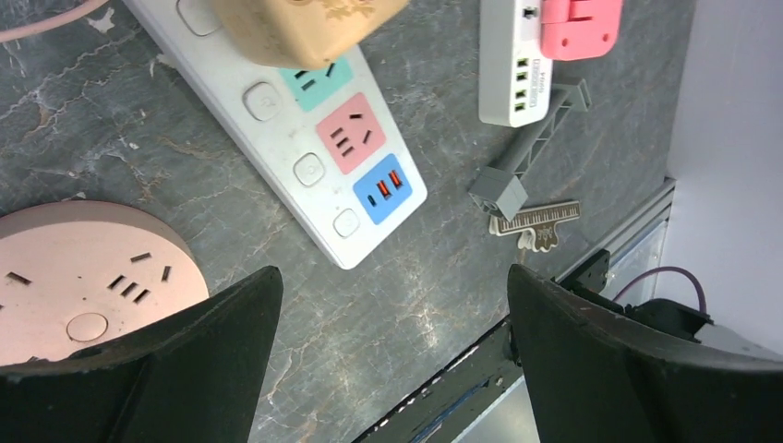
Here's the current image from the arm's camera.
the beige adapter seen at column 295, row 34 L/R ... Left.
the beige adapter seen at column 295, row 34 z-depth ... 12.7 centimetres.
